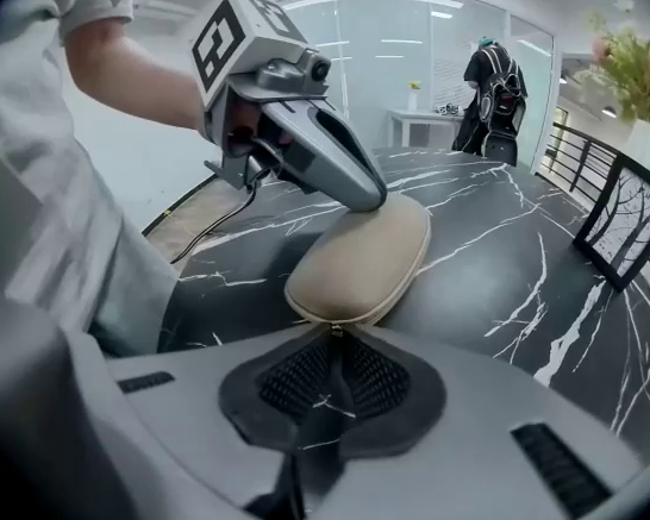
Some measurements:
case pixel: (358,255)
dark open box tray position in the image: No dark open box tray in view
